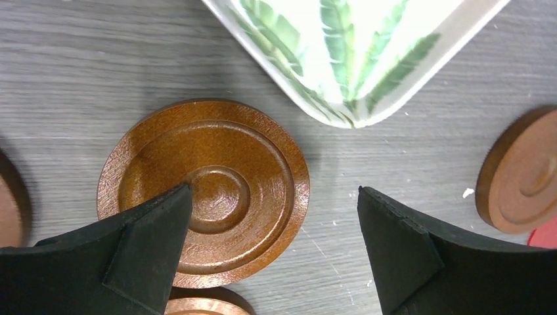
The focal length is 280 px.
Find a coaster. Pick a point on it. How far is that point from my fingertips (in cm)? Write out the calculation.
Where the fingertips would meet: at (273, 193), depth ≈ 14.9 cm
Coaster: at (209, 144), depth ≈ 14.7 cm
Forward = object depth - fingertip depth = 14.7 - 14.9 = -0.2 cm
Right of the fingertips ≈ -3.3 cm
Down from the fingertips ≈ -2.6 cm
Straight-line distance = √(forward² + right² + down²) = √((-0.2)² + (-3.3)² + (-2.6)²) = 4.2 cm
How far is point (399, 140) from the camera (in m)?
0.186
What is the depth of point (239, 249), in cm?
16.8
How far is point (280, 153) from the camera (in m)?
0.158
